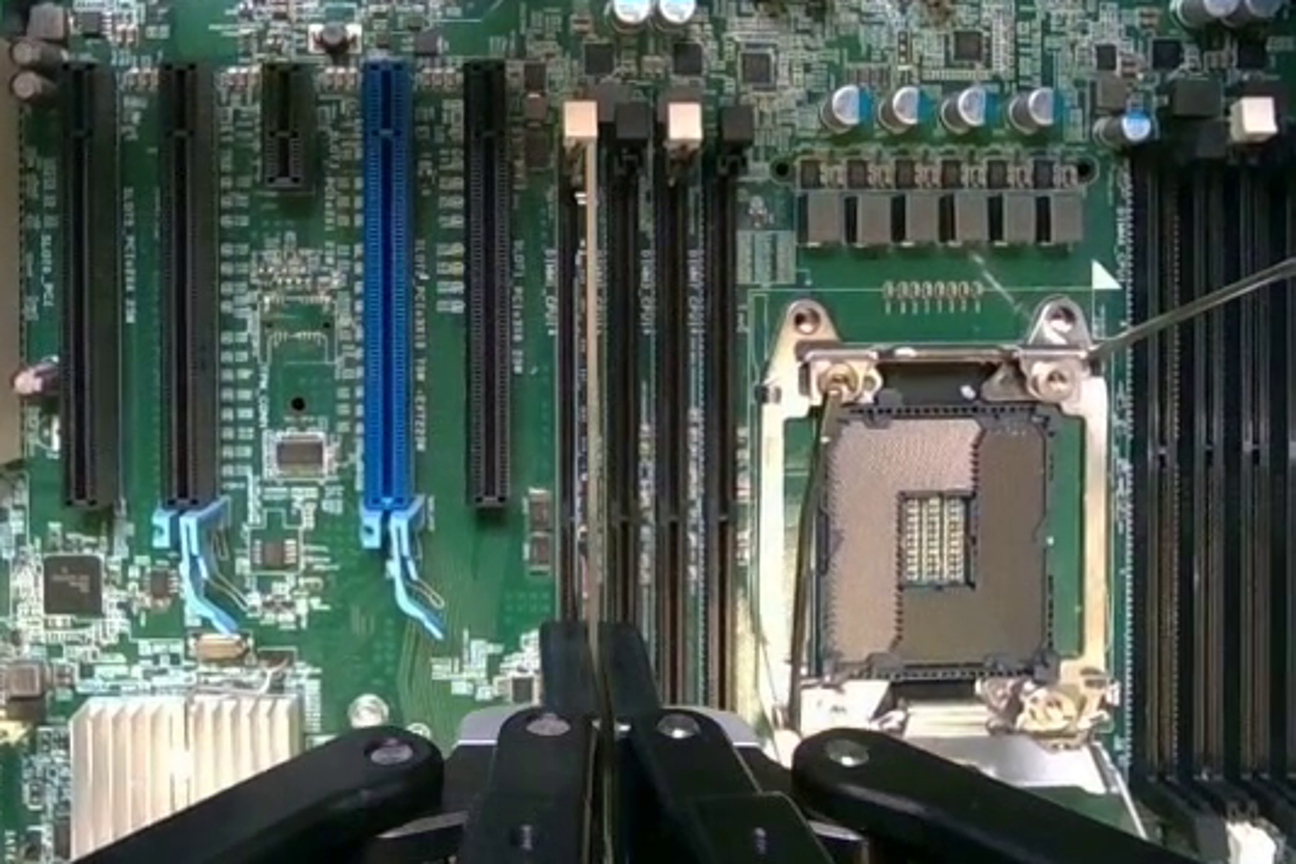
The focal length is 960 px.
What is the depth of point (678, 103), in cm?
20.0
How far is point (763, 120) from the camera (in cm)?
20.3
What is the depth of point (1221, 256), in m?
0.204
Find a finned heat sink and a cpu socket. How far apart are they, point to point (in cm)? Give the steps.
Finned heat sink: pixel (183, 758), depth ≈ 19.4 cm
Cpu socket: pixel (933, 540), depth ≈ 20.4 cm
Offset in the image plane ≈ 16.3 cm
Depth offset = 20.4 − 19.4 = 1.0 cm
Distance = √(offset in the image plane² + depth offset²) = √(16.3² + 1.0²) = 16.3 cm
